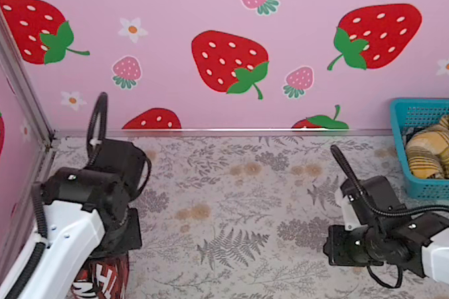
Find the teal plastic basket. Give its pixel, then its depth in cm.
(448, 145), 106.1 cm
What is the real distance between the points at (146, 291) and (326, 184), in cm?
46.9
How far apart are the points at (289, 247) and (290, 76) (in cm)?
41.0
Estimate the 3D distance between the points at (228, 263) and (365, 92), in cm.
53.2
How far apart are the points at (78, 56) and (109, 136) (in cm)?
21.9
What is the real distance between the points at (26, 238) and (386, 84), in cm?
89.1
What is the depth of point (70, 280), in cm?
51.7
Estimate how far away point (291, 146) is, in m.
1.210
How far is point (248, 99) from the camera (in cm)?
118.1
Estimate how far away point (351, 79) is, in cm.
114.9
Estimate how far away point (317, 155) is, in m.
1.198
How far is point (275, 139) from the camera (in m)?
1.226
